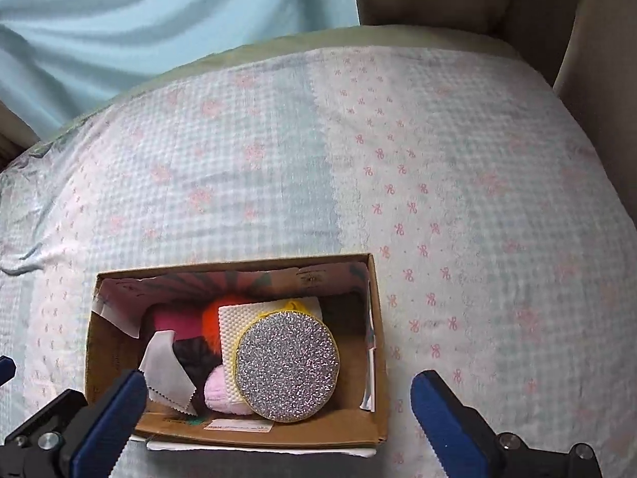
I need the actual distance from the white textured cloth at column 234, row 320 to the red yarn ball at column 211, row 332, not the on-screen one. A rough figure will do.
34 millimeters

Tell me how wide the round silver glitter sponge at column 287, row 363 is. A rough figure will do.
103 millimeters

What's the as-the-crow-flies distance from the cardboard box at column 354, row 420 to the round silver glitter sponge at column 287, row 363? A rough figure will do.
87 millimeters

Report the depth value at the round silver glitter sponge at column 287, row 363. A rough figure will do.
293 millimeters

